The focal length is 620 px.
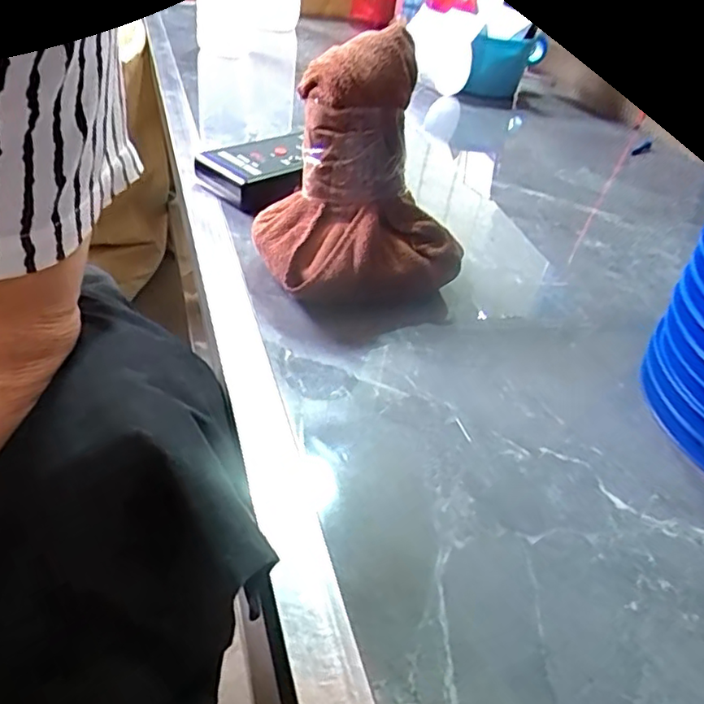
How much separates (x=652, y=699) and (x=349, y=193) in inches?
11.36

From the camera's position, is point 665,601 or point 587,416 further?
point 587,416

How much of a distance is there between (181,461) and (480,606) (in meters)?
0.122

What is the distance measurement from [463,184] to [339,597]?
3.051 feet

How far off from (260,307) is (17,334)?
156mm

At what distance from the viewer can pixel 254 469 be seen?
26.8 cm

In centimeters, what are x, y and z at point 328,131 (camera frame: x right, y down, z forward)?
(-1.4, -12.8, 35.7)

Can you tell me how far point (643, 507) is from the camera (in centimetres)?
27.6

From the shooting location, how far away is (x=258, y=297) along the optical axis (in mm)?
376

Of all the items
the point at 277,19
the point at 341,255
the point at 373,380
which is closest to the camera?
the point at 373,380

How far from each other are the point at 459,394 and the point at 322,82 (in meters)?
0.193

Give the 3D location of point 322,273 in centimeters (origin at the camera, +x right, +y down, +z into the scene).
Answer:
(-1.7, -4.4, 34.8)

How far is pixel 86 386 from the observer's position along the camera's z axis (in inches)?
9.83

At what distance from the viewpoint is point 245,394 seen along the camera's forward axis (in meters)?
0.303

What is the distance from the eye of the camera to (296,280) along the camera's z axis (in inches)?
13.91

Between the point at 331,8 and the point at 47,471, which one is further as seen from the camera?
the point at 331,8

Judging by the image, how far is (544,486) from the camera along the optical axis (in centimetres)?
28.0

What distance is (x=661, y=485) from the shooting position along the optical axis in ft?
0.936

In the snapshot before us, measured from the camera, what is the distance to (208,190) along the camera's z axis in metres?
0.474

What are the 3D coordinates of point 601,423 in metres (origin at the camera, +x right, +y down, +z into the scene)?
(0.131, 0.037, 0.322)

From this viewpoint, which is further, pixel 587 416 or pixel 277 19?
pixel 277 19

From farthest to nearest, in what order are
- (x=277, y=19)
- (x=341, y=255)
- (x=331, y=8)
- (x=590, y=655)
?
(x=331, y=8), (x=277, y=19), (x=341, y=255), (x=590, y=655)

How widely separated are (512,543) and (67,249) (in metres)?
0.214
